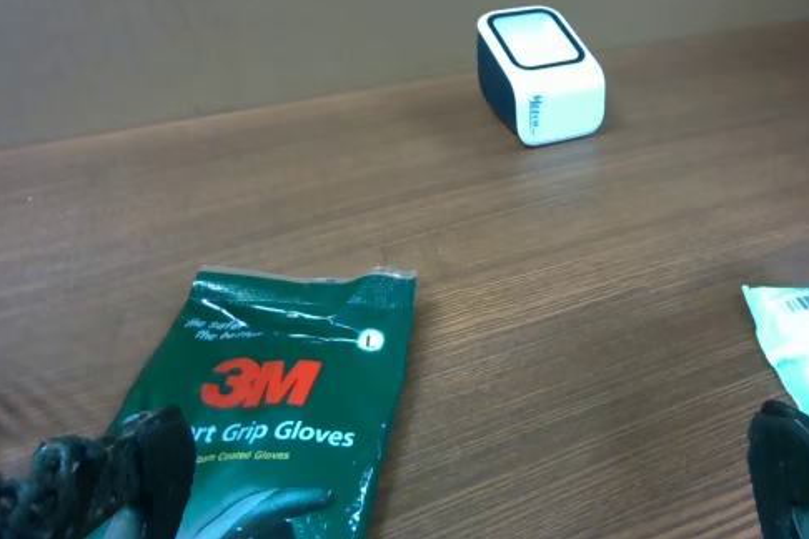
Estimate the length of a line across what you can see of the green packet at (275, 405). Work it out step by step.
True size ≈ 13.7 cm
Endpoints: (124, 405), (397, 405)
Size in pixels = 397 − 124 = 273 px
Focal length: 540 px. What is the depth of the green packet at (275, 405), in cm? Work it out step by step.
Depth = focal length × true size / size in pixels = 540 × 13.7 / 273 = 27.1 cm
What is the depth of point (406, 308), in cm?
30.3
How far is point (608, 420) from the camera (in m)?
0.268
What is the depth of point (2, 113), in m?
0.488
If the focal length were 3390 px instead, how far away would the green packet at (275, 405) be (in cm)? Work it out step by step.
Depth = focal length × true size / size in pixels = 3390 × 13.7 / 273 = 170.1 cm
